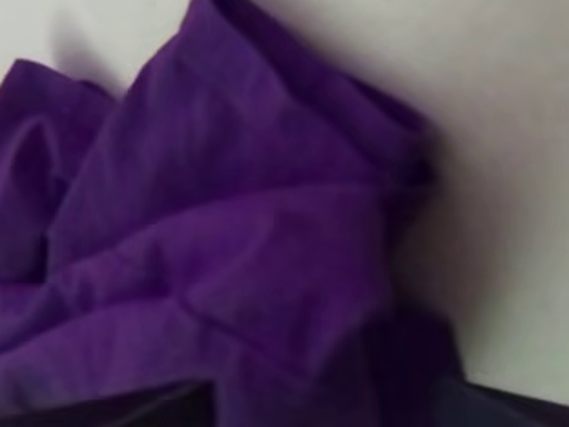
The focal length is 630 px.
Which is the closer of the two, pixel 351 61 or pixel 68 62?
pixel 351 61

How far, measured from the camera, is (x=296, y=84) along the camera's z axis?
17.1cm

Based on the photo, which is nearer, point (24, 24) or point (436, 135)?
point (436, 135)

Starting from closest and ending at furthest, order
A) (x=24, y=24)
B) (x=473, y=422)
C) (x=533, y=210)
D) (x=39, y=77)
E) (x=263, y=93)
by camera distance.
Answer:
(x=473, y=422) → (x=533, y=210) → (x=263, y=93) → (x=39, y=77) → (x=24, y=24)

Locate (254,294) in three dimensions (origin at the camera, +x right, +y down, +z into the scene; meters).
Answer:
(-0.008, 0.020, 0.157)

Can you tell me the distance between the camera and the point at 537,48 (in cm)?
13.6

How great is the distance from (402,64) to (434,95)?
12 mm

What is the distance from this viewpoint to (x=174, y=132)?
0.187 metres

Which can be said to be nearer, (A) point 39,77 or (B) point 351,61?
(B) point 351,61

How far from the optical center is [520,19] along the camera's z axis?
0.136 metres

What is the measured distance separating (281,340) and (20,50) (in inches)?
9.25

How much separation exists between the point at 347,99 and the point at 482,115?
3.7cm

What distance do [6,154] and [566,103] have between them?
21.8cm

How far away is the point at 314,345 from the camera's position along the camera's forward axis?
0.155 m

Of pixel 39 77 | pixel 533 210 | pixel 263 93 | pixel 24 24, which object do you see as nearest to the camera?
pixel 533 210

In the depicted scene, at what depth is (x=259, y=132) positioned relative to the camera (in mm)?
176

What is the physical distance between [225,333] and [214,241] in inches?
0.97

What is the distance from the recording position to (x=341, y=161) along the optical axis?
0.165 meters

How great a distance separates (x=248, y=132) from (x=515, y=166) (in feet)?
0.244

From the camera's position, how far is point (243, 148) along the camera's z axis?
0.588 ft

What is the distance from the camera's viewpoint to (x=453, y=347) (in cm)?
18.0

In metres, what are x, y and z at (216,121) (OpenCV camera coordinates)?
(-0.020, -0.027, 0.181)

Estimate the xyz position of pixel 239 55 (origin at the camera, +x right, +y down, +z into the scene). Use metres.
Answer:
(-0.013, -0.045, 0.174)
